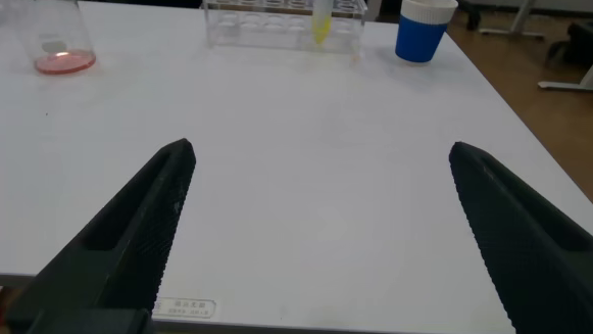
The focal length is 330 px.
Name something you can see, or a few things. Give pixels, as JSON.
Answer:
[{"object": "beaker", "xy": [50, 30]}]

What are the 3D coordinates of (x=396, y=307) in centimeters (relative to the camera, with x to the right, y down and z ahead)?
(7.1, 9.9, 23.2)

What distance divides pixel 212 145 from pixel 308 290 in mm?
183

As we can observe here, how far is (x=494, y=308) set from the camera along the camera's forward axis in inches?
9.32

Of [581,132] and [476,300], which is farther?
[581,132]

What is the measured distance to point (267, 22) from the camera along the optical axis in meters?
0.52

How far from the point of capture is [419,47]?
1.625 ft

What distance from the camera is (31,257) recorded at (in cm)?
24.1

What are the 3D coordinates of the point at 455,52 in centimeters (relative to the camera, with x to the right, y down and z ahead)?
(27.2, -19.5, 56.0)

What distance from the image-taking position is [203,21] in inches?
23.09

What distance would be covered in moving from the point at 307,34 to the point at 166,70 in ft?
0.71

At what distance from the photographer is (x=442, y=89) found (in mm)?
465

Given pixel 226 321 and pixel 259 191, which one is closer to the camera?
pixel 226 321

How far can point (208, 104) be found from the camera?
400 mm

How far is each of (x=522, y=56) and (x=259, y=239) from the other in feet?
9.33

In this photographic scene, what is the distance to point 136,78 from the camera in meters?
0.43

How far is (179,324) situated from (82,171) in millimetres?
183

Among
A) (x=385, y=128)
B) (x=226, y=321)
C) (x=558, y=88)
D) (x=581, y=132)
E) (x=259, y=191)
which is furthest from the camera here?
(x=558, y=88)
